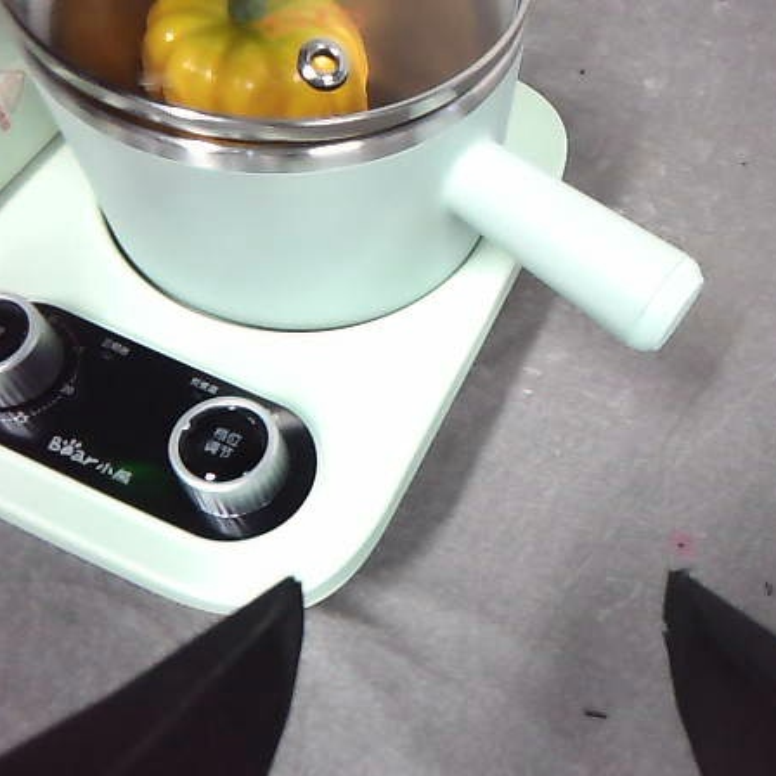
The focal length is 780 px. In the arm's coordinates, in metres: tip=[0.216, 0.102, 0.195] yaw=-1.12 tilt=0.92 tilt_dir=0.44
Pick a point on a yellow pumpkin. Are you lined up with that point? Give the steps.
Yellow pumpkin: at (219, 56)
Spot straight below the gripper: (468, 762)
Offset right in the image ~ -0.091 m
Offset up in the image ~ 0.207 m
Image right, in the arm's axes = (cos(yaw), sin(yaw)) = (cos(-1.12), sin(-1.12)) = (0.436, -0.900)
Image up, in the arm's axes = (-sin(yaw), cos(yaw)) = (0.900, 0.436)
Move = offset right * image right + offset up * image up = -0.091 * (0.436, -0.900) + 0.207 * (0.900, 0.436) = (0.147, 0.172) m
Target = tip + move = (0.216, 0.102) + (0.147, 0.172) = (0.363, 0.274) m
Length of the move = sqrt(0.147**2 + 0.172**2) = 0.226 m
Lined up (within 0.02 m)? 0.226 >= 0.02, so no
